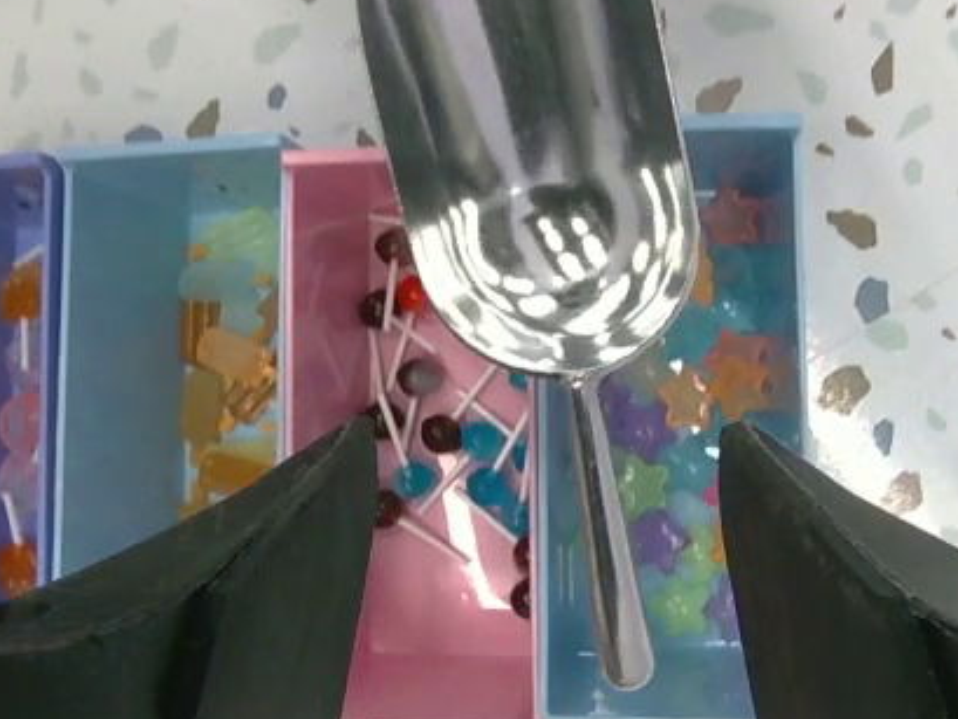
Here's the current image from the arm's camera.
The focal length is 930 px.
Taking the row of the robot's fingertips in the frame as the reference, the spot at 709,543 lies below it.
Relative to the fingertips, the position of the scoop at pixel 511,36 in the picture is higher.
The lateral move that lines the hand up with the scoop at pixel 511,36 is 0.7 cm left.
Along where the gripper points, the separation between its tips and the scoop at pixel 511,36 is 7.6 cm.
